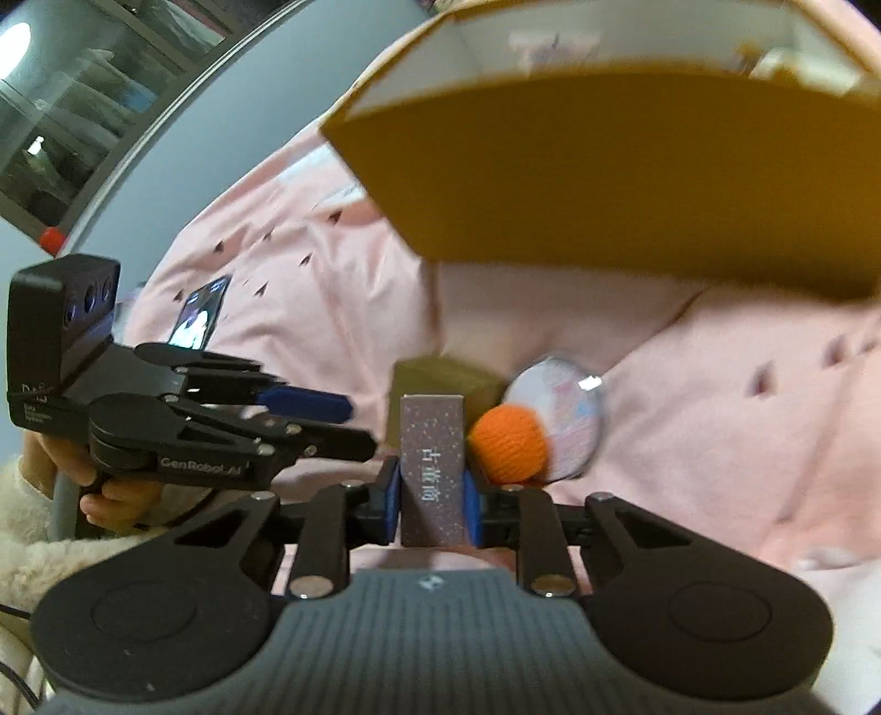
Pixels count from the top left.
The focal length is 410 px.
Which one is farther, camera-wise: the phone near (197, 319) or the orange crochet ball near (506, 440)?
the phone

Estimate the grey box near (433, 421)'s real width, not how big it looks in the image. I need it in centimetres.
2.0 centimetres

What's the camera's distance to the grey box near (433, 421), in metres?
0.130 metres

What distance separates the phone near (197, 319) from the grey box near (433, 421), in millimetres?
307 millimetres

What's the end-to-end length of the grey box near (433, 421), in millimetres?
49 millimetres

